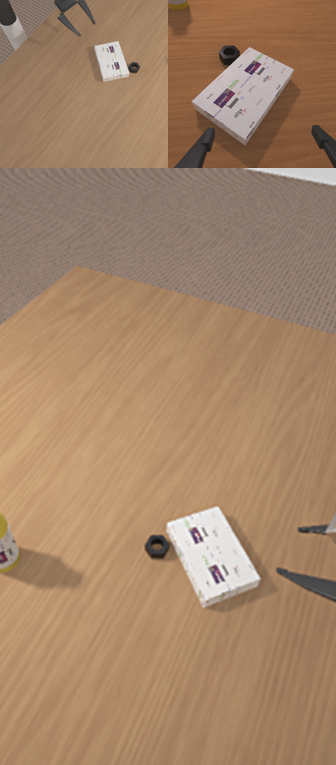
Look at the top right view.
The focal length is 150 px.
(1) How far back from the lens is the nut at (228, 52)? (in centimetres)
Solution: Somewhere near 34.0 cm.
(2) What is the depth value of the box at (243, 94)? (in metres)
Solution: Roughly 0.253 m from the viewpoint.
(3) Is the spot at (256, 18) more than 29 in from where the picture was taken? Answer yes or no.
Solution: no
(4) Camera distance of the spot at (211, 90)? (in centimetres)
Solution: 25.4 cm from the camera.
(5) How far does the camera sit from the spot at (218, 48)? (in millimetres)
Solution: The camera is 357 mm from the spot at (218, 48).
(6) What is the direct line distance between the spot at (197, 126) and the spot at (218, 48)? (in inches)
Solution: Roughly 7.3 in.
